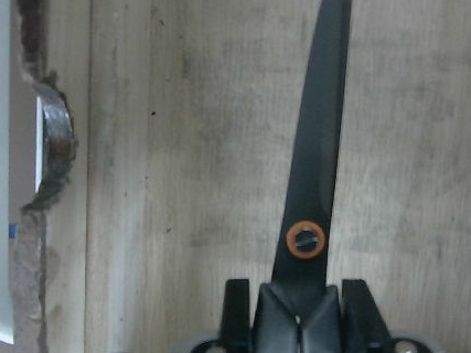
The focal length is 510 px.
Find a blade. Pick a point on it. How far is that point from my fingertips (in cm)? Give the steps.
Where the fingertips would meet: at (295, 347), depth ≈ 16.0 cm
Blade: at (300, 274), depth ≈ 14.0 cm
Forward = object depth - fingertip depth = 14.0 - 16.0 = -2.0 cm
Right of the fingertips ≈ 0.0 cm
Down from the fingertips ≈ -2.8 cm
Straight-line distance = sqrt(forward^2 + right^2 + down^2) = sqrt((-2.0)^2 + 0.0^2 + (-2.8)^2) = 3.4 cm
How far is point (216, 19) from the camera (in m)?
0.211
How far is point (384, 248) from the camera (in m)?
0.210
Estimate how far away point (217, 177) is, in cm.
21.7
